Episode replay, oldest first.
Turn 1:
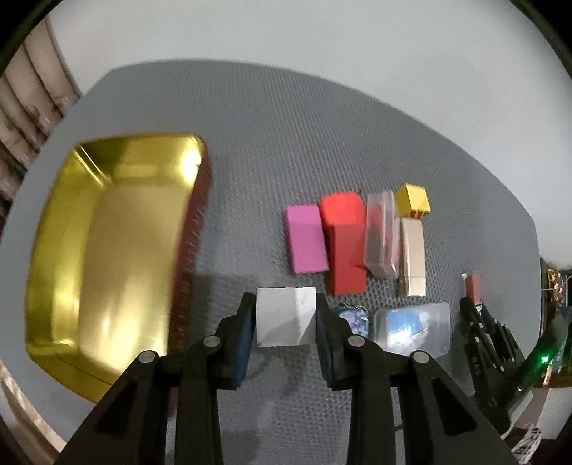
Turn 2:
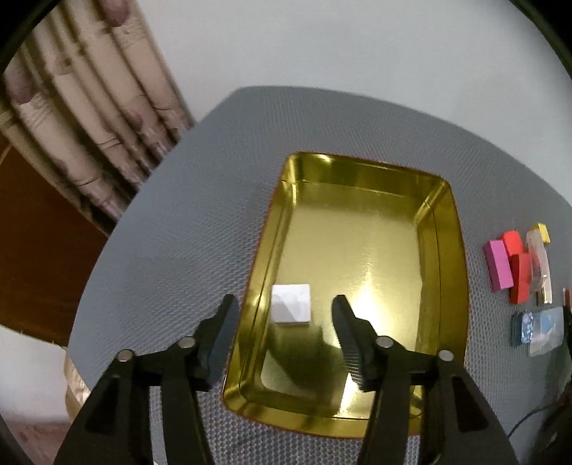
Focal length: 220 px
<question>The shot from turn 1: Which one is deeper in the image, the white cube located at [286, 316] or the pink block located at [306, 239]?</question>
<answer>The pink block is farther.</answer>
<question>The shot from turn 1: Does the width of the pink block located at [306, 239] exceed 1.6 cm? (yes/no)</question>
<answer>Yes.</answer>
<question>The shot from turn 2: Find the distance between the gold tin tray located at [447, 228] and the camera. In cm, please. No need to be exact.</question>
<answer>It's 16 cm away.</answer>
